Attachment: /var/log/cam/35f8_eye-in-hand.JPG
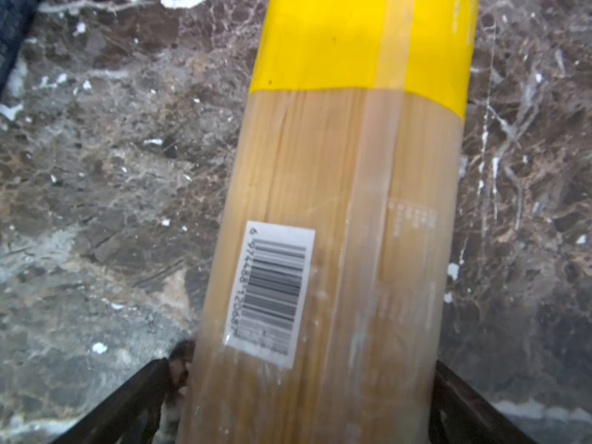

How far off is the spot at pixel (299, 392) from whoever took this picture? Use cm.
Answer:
7.0 cm
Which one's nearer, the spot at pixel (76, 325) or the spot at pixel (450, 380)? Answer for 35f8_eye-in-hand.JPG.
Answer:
the spot at pixel (450, 380)
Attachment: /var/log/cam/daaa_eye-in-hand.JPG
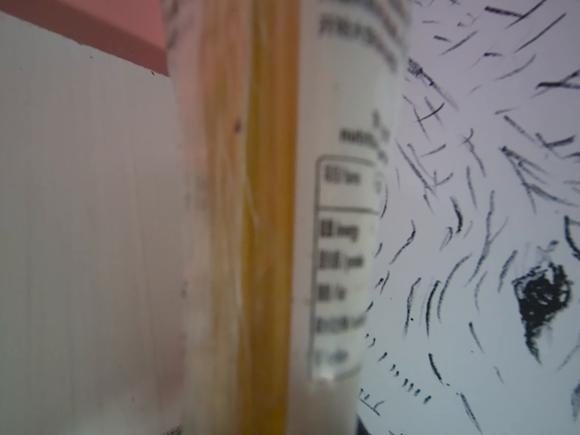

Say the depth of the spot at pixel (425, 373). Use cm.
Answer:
22.2 cm
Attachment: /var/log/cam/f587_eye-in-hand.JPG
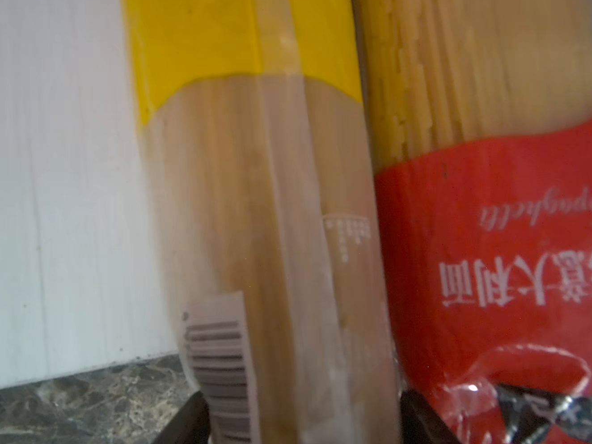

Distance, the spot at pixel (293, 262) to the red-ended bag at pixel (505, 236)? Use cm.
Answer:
5.6 cm
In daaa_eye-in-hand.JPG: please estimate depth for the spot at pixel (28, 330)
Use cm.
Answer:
8.5 cm
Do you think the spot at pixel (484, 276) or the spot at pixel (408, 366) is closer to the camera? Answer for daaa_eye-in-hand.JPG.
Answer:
the spot at pixel (484, 276)
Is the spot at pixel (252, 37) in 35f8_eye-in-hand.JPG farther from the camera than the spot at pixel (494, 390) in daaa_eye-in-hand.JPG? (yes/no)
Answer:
no
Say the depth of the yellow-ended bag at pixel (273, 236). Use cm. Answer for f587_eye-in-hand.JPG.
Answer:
7.3 cm
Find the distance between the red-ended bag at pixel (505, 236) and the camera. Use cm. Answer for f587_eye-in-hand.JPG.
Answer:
7.7 cm
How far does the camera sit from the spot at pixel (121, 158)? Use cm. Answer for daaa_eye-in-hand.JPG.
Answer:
13.1 cm
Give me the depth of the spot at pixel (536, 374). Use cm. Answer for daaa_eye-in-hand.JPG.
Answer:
17.4 cm
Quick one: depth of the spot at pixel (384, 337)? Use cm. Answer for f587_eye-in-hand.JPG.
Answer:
8.0 cm
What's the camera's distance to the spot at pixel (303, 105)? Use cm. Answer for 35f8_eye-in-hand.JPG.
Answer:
8.8 cm
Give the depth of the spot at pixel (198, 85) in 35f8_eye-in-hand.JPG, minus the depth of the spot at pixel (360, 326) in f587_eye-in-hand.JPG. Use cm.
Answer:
3.8 cm
